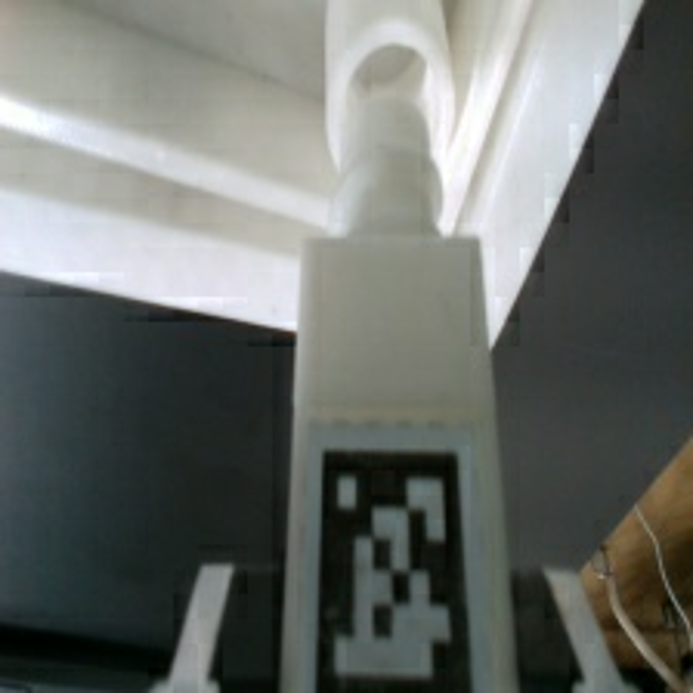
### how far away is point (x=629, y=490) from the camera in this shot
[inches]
11.1 in.

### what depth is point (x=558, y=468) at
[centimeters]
26.7 cm.

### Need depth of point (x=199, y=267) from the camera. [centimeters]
14.8 cm.

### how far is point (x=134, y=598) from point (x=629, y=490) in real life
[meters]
0.312 m.

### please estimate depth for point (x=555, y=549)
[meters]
0.313 m.

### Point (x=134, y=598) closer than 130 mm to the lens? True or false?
False.

